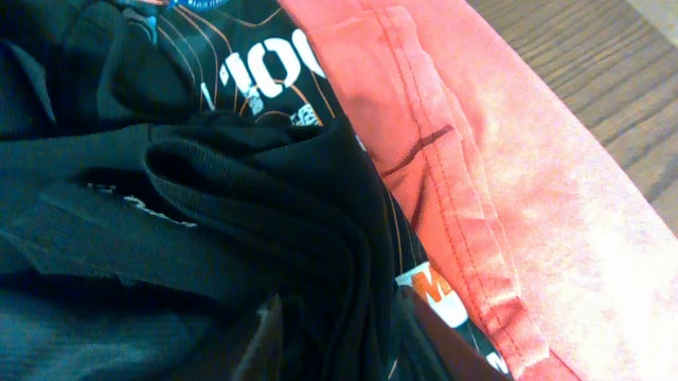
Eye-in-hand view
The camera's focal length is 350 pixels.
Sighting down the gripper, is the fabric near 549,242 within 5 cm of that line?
no
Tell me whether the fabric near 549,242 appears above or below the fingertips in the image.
above
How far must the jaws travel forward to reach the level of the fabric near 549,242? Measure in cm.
6.2 cm
